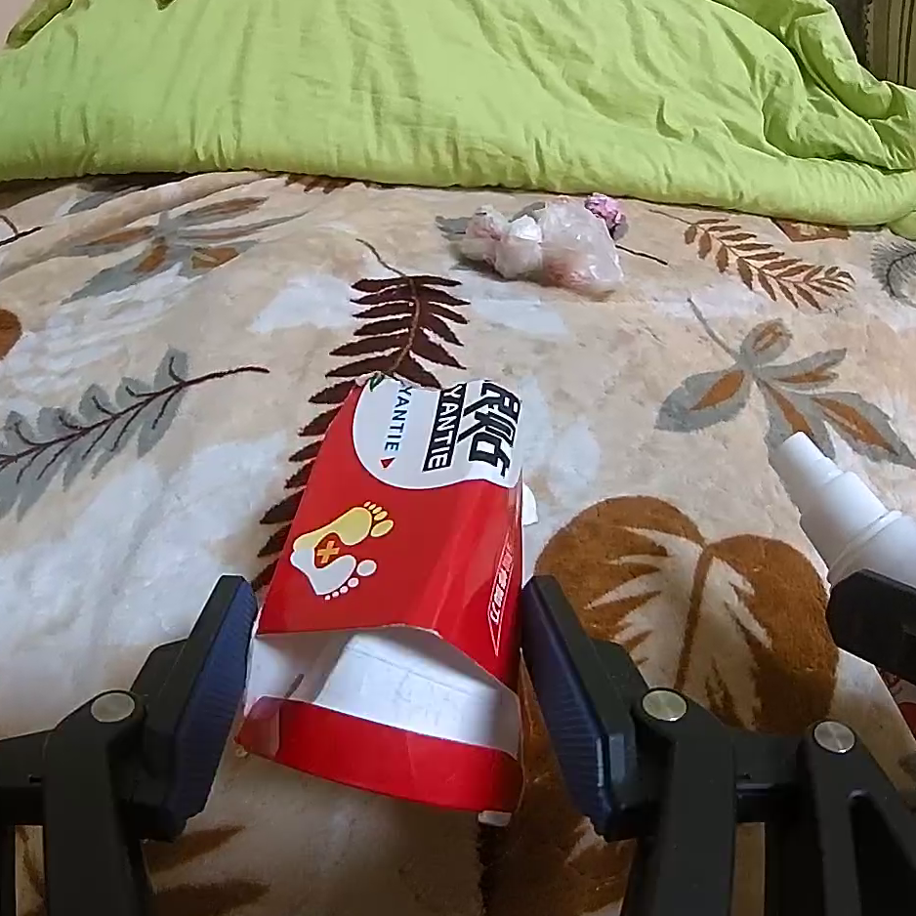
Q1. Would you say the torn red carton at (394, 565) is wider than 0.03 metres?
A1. yes

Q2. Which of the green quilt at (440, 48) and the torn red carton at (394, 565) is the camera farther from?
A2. the green quilt

